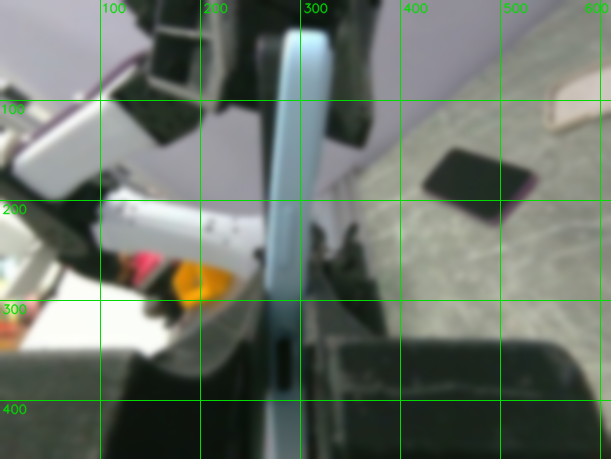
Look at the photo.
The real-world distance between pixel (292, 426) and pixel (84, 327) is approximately 2861 mm.
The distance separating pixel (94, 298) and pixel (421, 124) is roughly 2657 mm.
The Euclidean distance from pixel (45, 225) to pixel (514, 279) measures 491 mm.
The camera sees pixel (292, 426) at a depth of 120 mm.
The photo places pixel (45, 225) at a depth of 456 mm.
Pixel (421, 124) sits 671 mm from the camera.
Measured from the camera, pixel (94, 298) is 2721 mm away.
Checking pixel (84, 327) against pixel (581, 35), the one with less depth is pixel (581, 35).
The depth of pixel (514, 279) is 386 mm.
